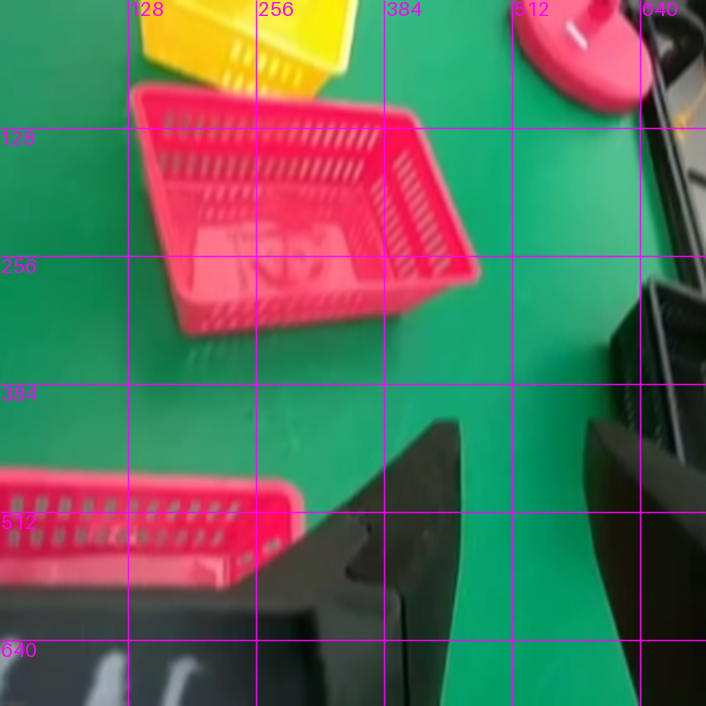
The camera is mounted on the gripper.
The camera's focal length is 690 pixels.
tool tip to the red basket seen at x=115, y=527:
193 mm
